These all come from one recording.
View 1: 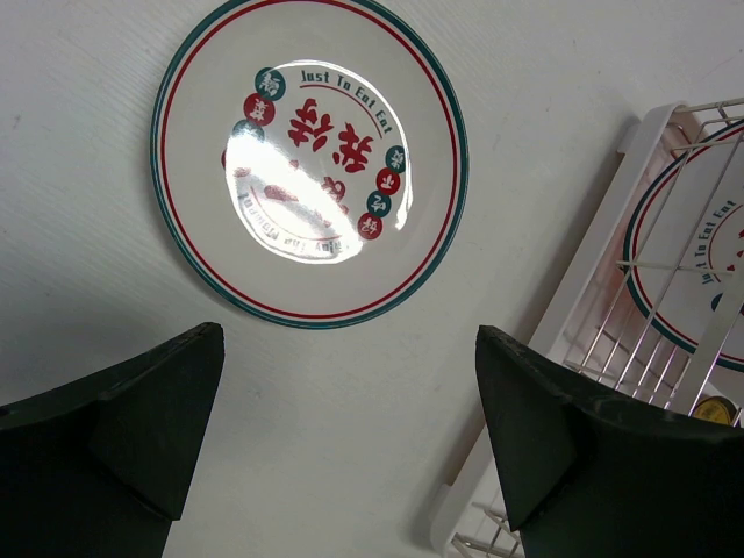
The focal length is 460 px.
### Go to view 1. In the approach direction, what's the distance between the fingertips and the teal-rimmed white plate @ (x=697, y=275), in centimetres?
13.0 cm

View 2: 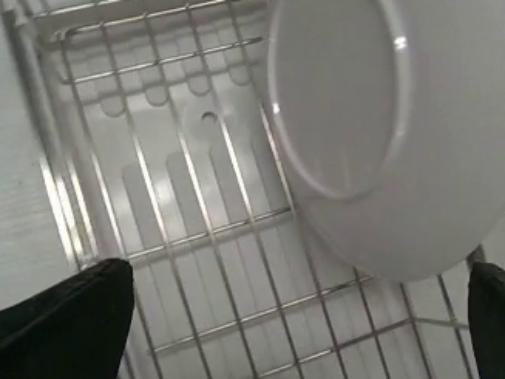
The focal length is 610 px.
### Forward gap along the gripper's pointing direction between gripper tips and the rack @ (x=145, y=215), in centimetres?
15.5 cm

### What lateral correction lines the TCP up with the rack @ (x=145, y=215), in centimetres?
Left by 10.5 cm

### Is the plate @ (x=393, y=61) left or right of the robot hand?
Right

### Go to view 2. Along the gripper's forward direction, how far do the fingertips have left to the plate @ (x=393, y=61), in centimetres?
11.3 cm

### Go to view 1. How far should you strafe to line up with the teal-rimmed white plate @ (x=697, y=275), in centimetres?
Right by 24.5 cm

